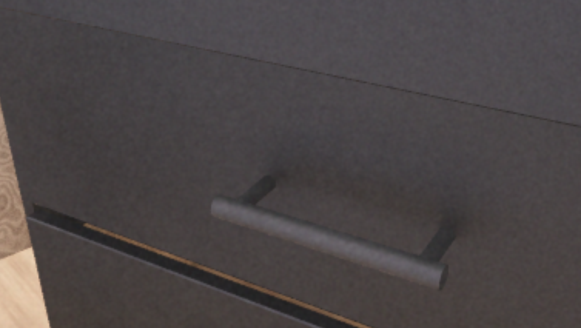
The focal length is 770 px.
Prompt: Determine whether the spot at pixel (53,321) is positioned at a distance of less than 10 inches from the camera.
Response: no

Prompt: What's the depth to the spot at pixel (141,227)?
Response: 17.8 inches from the camera.

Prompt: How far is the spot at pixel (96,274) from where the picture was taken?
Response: 19.6 inches.

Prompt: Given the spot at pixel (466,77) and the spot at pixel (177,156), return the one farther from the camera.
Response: It's the spot at pixel (177,156).

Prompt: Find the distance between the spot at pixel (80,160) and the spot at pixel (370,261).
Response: 8.2 inches or so.

